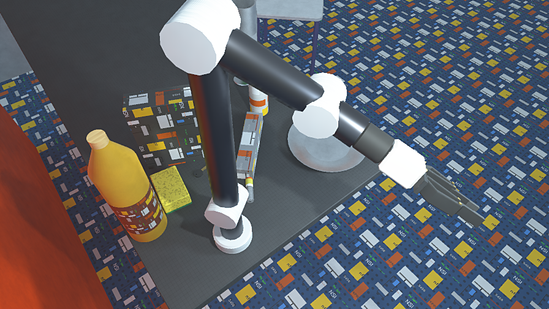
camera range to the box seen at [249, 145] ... 0.929 m.
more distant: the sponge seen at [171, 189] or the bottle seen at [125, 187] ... The sponge.
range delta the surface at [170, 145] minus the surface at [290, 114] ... -0.176 m.
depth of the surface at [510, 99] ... 2.431 m.
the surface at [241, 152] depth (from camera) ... 0.913 m.
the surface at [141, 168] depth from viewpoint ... 0.674 m.
